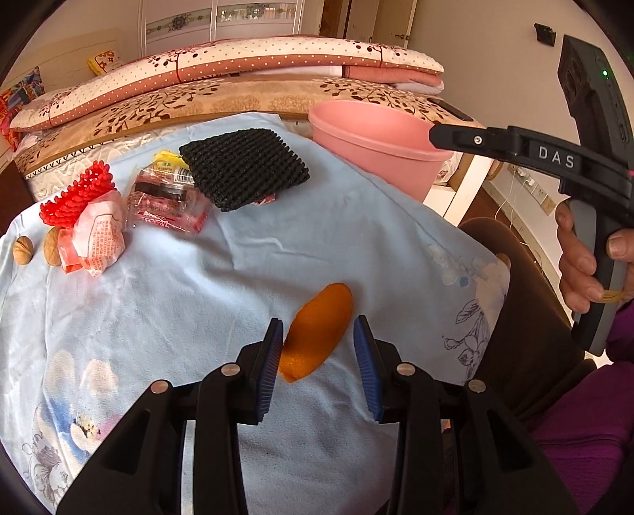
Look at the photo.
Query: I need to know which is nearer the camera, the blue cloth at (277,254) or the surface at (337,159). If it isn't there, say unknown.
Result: the blue cloth at (277,254)
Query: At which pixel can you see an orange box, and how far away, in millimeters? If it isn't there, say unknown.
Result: unknown
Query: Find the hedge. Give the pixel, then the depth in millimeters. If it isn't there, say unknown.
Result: unknown
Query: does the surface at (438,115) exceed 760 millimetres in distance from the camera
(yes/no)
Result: no
